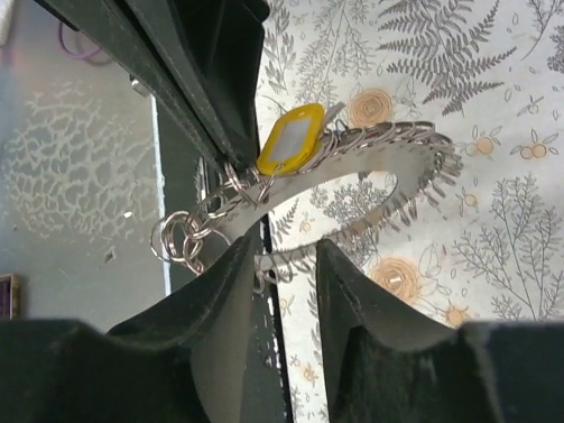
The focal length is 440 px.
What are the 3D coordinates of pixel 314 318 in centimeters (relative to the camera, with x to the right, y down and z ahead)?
(2.8, 9.3, 38.7)

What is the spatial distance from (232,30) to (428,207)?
0.734 feet

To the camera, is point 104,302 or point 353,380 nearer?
point 353,380

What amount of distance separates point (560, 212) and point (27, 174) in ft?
2.101

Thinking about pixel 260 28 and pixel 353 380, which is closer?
pixel 353 380

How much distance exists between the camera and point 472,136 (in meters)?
0.334

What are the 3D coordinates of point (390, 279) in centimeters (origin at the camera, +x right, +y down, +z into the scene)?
(8.8, 5.5, 35.7)

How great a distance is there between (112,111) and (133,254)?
0.181 m

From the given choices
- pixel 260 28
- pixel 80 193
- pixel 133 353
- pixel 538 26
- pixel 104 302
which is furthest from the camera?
pixel 80 193

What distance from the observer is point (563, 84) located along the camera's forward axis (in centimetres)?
30.6

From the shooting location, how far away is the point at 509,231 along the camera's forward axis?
1.039 feet

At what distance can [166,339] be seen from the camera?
66 millimetres

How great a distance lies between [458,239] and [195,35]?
253mm

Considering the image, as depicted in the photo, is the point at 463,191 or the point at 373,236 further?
the point at 373,236

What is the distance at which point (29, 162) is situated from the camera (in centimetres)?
61.8

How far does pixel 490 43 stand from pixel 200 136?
0.282m

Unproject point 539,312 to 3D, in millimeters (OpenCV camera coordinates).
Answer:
(179, 70, 304)

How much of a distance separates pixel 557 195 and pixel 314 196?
189mm

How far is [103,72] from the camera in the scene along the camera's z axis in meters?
0.555

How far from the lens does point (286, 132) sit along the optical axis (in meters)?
0.168

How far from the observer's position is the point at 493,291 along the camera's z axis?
12.57 inches

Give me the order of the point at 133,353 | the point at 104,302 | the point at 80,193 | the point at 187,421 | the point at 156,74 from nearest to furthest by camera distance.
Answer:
the point at 133,353 → the point at 187,421 → the point at 156,74 → the point at 104,302 → the point at 80,193

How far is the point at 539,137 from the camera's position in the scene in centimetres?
31.2
